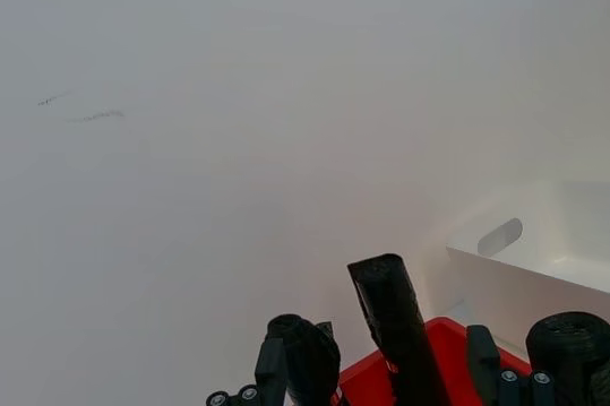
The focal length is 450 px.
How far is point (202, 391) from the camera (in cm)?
44.9
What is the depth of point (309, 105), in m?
0.464
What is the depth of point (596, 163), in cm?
68.8
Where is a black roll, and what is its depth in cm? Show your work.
Pixel: (386, 296)
Edge pixels: (381, 349), (426, 334)
Size in the image = sqrt((426 - 381)^2 + (349 - 334)^2) = 47 px
Physical size ≈ 4.2 cm
Distance = focal length * physical size / size in the image = 450 * 4.2 / 47 = 40.2 cm
